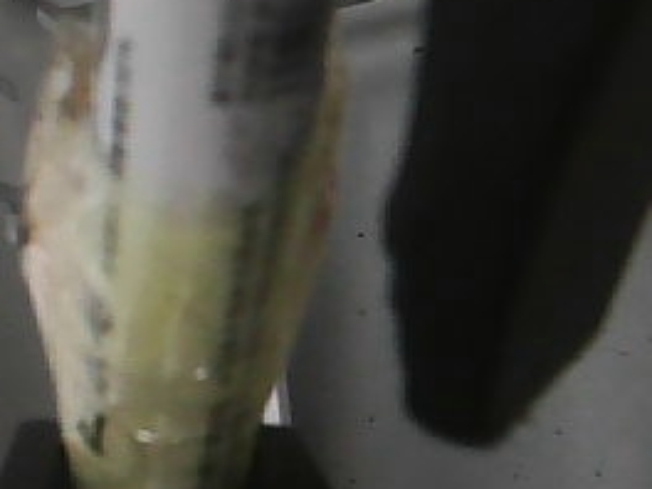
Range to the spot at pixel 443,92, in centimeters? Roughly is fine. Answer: The spot at pixel 443,92 sits about 7 cm away.
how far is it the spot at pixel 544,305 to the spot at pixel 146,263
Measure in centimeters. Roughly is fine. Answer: My estimate is 3 cm.
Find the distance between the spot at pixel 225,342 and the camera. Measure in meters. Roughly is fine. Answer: Close to 0.10 m.
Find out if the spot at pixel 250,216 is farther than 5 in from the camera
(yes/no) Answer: No.
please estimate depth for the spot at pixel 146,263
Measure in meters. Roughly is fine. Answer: Somewhere near 0.09 m.
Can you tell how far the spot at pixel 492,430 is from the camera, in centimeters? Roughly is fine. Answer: 8 cm.
